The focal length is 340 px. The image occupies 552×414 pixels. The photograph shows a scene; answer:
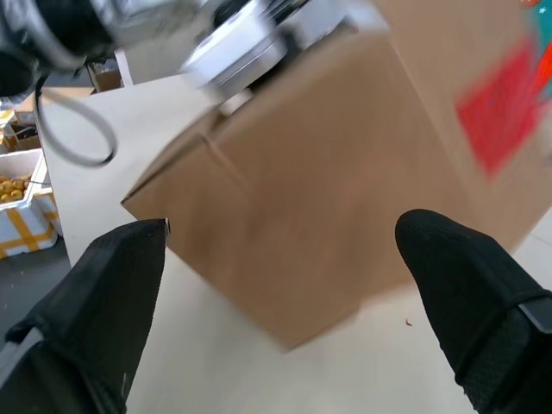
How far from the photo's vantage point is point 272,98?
13.3cm

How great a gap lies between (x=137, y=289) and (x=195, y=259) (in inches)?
2.95

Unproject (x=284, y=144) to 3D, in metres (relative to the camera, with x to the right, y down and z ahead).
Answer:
(0.006, -0.025, 0.134)

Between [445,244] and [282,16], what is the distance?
0.115m

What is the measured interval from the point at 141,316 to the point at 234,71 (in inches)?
4.25

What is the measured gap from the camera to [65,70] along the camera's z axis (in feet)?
0.911

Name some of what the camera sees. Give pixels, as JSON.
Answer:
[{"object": "red tape", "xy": [502, 105]}]

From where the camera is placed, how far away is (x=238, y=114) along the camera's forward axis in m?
0.134

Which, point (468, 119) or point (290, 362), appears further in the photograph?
point (290, 362)

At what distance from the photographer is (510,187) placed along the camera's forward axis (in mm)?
169

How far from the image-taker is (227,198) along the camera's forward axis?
13.7cm

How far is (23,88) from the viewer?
0.909 feet

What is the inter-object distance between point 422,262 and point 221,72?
0.111 meters

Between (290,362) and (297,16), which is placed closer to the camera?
(297,16)

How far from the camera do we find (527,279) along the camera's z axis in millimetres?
62

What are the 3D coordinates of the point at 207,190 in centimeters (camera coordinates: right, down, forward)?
(-2.5, -0.6, 13.5)

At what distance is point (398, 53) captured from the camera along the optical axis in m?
0.122

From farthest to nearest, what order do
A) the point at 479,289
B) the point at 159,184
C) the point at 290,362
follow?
the point at 290,362 > the point at 159,184 > the point at 479,289
